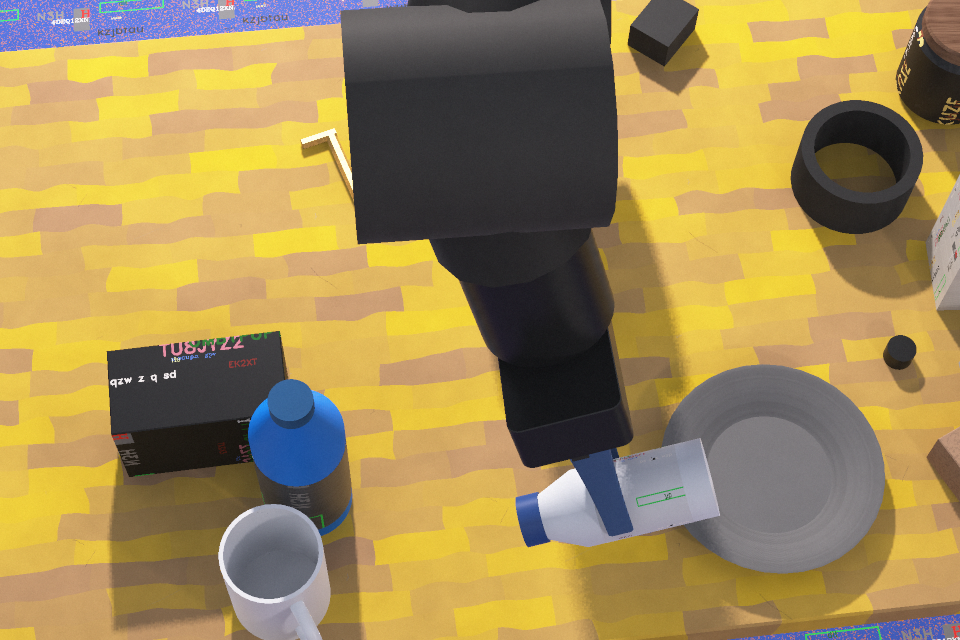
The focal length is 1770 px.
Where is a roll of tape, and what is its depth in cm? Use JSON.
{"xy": [870, 134], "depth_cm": 143.9}
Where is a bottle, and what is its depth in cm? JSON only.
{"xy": [645, 490], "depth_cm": 100.0}
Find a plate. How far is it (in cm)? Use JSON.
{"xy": [782, 467], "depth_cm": 132.2}
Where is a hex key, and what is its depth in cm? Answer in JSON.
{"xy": [336, 152], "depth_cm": 143.3}
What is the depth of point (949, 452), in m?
1.295
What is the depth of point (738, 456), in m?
1.325
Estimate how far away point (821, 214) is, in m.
1.410
